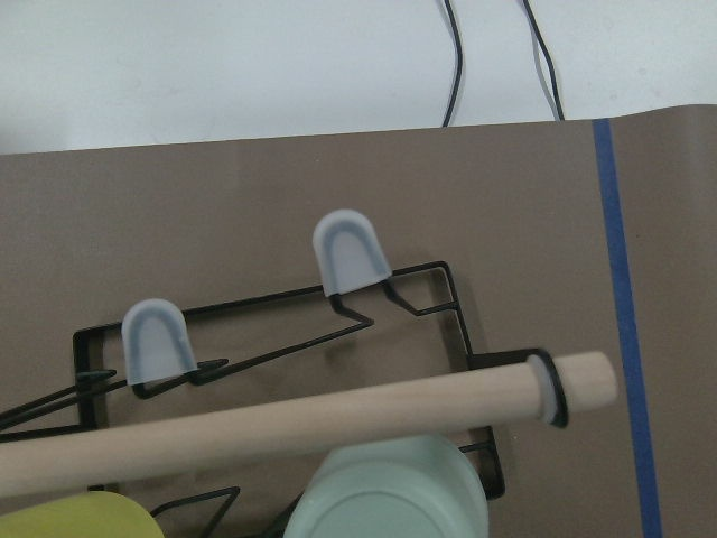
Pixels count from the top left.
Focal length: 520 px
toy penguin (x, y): no toy penguin visible
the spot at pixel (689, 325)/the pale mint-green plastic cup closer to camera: pale mint-green plastic cup
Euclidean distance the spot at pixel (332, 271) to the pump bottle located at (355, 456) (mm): no pump bottle in view
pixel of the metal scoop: no metal scoop in this image
